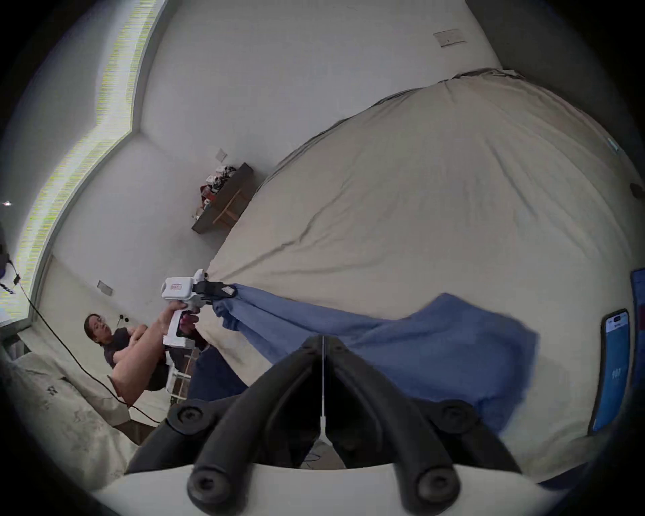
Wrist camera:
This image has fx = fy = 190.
The surface at (x=356, y=291) and the surface at (x=203, y=245): which of them is farther from the lens?
surface at (x=203, y=245)
How big is the depth gap between the surface at (x=157, y=207) and the surface at (x=297, y=268), in centimeters?
122.3
Is the surface at (x=444, y=224) more than 40 centimetres from where the picture was taken?
Nope.
Based on this photo, what's the distance between the surface at (x=444, y=224) and the surface at (x=203, y=245), in centimeters?
254.8
What distance separates the surface at (x=368, y=274) from the camera, in centimeters?
32.8
Estimate how far the surface at (x=297, y=268) lies from the surface at (x=157, y=207) in the physical scene. I need it in centimeters.
238.5
